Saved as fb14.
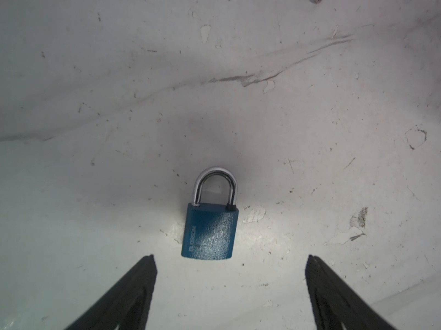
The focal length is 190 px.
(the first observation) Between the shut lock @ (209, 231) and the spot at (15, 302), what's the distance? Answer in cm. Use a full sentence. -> The estimated distance from the spot at (15, 302) to the shut lock @ (209, 231) is 13.8cm.
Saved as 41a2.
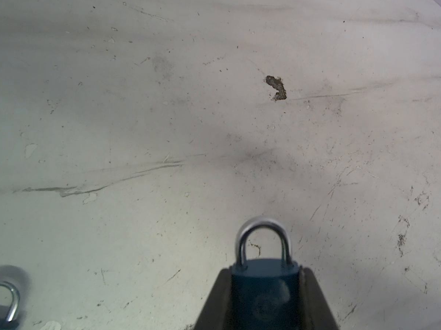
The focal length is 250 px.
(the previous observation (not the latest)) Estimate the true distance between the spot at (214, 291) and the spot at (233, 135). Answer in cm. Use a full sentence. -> Going straight from the spot at (214, 291) to the spot at (233, 135) covers 12.0cm.
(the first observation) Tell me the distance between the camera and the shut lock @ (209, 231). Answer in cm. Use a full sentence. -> From the lens, the shut lock @ (209, 231) is about 13.3cm away.
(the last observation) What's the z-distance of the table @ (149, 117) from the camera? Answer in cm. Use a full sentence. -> The camera is separated from the table @ (149, 117) by 24.6cm.
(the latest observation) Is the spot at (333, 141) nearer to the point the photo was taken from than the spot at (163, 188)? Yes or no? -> No
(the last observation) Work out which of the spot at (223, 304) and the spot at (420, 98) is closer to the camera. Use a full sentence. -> Between the spot at (223, 304) and the spot at (420, 98), the one that comes first in depth is the spot at (223, 304).
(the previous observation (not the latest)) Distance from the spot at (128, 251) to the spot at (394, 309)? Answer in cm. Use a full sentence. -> The vector from the spot at (394, 309) to the spot at (128, 251) has a length of 26.7cm.
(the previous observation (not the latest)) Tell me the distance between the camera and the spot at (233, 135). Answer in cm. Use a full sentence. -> The range from the camera to the spot at (233, 135) is 13.8cm.
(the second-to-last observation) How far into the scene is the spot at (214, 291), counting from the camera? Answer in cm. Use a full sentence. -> The distance between the camera and the spot at (214, 291) comes out to 15.5cm.
